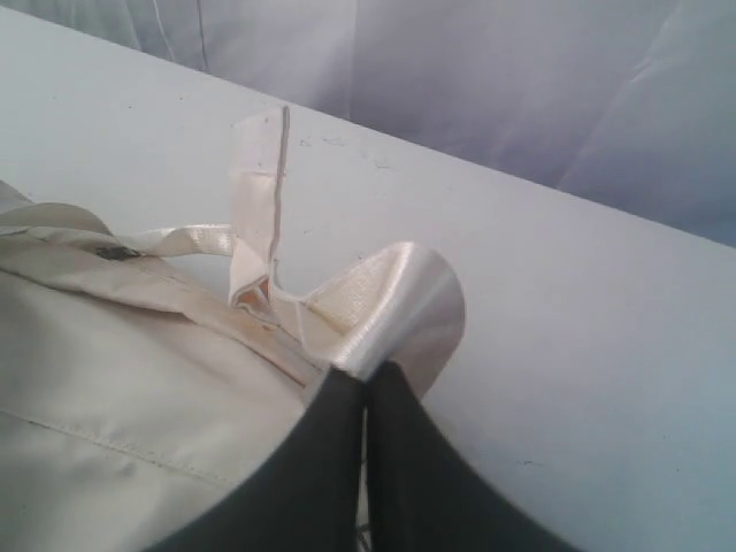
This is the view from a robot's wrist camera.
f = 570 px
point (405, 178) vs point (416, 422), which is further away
point (405, 178)

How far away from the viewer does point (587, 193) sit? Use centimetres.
58.0

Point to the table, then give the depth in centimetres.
(575, 322), 45.4 cm

